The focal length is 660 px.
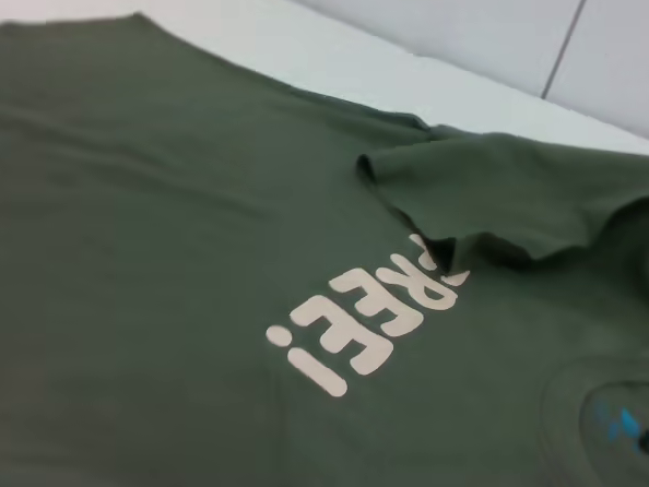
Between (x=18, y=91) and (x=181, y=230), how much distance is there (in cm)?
23.3

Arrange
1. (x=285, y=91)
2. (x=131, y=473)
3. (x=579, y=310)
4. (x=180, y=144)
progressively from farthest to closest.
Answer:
(x=285, y=91) > (x=180, y=144) > (x=579, y=310) > (x=131, y=473)

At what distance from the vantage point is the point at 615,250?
0.48 meters

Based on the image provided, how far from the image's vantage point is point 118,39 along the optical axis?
70.7cm

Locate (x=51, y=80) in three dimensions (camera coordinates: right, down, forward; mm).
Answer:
(-232, -139, 571)

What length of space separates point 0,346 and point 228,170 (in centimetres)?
24.0

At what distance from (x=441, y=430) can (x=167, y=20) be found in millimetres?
667

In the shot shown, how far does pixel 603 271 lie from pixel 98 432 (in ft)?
1.18

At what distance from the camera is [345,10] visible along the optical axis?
3.431ft

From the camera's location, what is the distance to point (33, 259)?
0.35 metres

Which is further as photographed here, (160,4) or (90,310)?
(160,4)

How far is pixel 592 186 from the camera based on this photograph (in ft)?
1.68

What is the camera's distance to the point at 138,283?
1.163 feet

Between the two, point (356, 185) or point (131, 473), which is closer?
point (131, 473)

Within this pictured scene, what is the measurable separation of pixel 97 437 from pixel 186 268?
0.436 ft

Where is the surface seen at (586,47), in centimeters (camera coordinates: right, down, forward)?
(33.4, -25.1, 86.6)

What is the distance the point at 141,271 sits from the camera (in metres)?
0.36

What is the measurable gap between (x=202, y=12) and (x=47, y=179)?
53.2 centimetres

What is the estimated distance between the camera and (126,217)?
409mm

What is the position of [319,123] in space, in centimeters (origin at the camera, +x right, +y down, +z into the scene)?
(-0.5, -11.3, 63.0)

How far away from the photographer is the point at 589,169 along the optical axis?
1.703 ft

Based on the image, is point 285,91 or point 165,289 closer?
point 165,289

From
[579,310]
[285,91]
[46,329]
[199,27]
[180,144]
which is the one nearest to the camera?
[46,329]
